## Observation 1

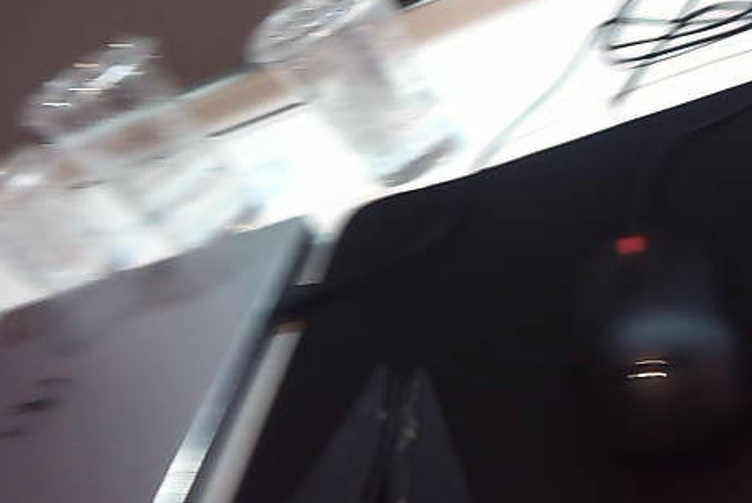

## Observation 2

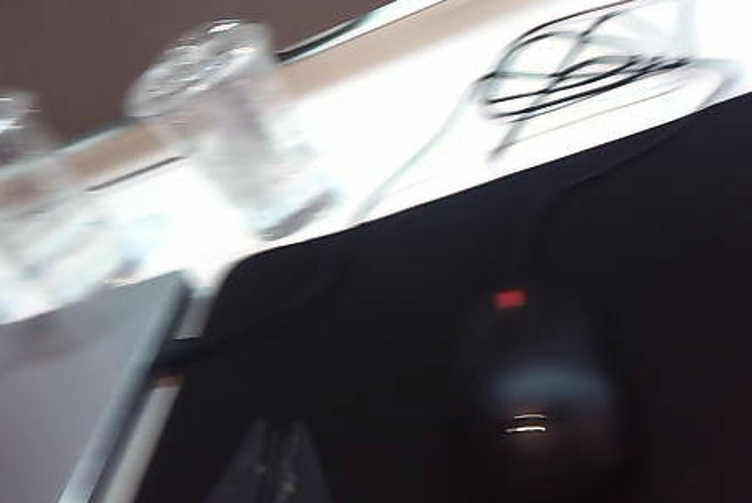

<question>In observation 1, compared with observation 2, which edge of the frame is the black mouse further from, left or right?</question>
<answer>Left</answer>
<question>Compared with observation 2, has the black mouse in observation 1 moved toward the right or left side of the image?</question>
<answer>Right</answer>
